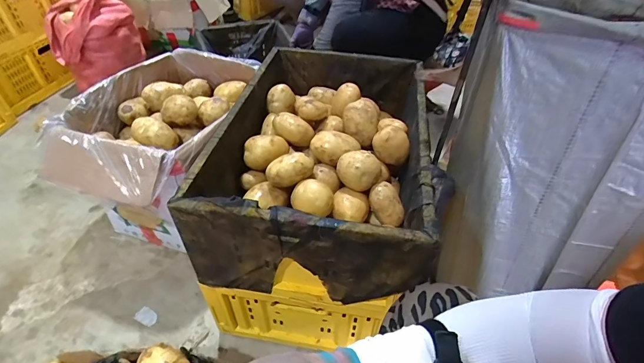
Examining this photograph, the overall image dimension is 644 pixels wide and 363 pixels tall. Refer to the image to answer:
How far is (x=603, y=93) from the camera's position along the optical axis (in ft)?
1.401

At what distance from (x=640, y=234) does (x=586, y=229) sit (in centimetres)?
7.2

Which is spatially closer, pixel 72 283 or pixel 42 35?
pixel 72 283

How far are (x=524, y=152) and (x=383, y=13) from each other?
0.735 m

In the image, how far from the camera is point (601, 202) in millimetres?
486

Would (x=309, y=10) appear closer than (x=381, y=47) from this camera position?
No

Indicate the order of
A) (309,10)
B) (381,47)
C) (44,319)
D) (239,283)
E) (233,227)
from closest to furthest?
1. (233,227)
2. (239,283)
3. (44,319)
4. (381,47)
5. (309,10)

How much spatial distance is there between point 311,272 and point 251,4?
6.791 feet

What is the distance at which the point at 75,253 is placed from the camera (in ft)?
3.196

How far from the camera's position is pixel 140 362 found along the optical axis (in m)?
0.596

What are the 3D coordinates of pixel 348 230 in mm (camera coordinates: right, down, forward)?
(38, 69, 497)

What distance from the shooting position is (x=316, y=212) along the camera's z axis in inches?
26.10

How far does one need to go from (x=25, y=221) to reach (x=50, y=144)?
0.431 meters

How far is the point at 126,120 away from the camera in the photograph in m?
0.961

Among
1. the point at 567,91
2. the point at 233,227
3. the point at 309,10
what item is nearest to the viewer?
the point at 567,91

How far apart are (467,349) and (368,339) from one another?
9.2 cm

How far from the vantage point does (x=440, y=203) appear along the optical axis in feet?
2.019

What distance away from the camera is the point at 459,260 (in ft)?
2.086

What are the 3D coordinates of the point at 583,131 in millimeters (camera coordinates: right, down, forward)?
(339, -65, 455)

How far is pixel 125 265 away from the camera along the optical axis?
0.961 m

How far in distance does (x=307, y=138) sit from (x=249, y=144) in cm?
12.8

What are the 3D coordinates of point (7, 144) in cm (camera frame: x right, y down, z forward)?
(-114.9, -13.6, 128.1)

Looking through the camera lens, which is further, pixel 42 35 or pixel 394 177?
pixel 42 35
